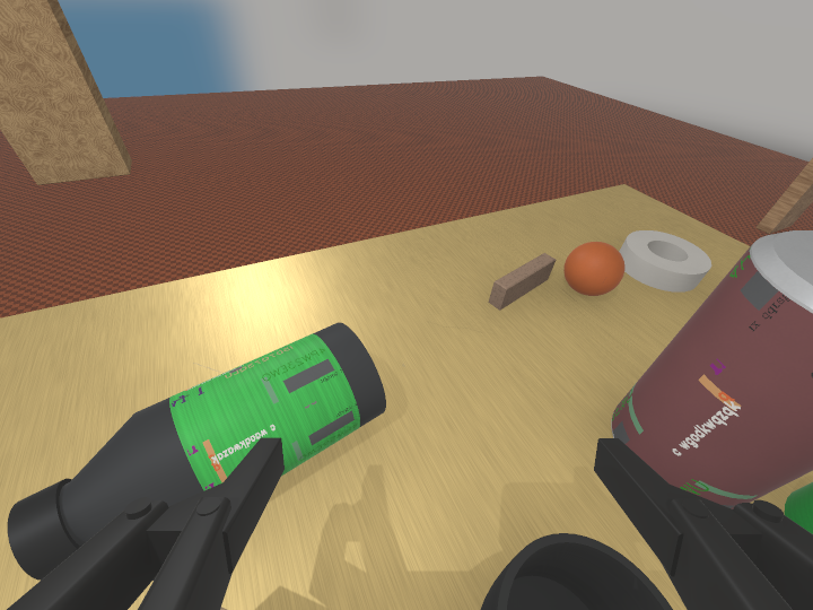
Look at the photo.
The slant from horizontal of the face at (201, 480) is 55°.
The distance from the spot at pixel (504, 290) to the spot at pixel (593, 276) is 69 millimetres.
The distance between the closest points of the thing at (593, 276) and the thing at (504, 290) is 7 millimetres.
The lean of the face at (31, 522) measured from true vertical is 78°.
